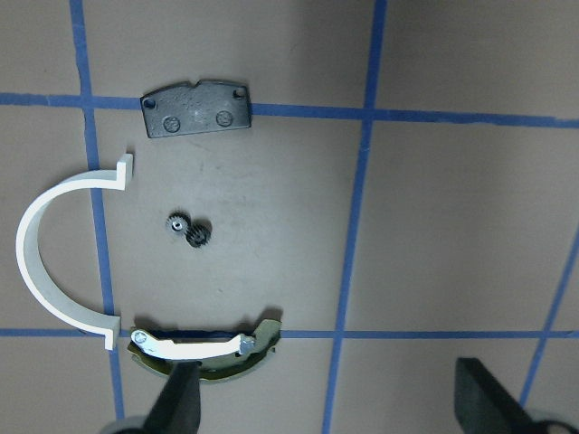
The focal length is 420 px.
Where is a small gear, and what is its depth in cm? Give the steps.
Location: (177, 223)
Edge pixels: (167, 219), (189, 228)
Span in pixels = √((189 - 167)² + (228 - 219)²) = 24 px
Physical span ≈ 2.2 cm
Distance from the camera = focal length · physical span / span in pixels = 420 · 2.2 / 24 = 38.5 cm
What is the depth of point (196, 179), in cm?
38.5
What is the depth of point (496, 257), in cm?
43.8
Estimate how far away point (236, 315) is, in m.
0.440
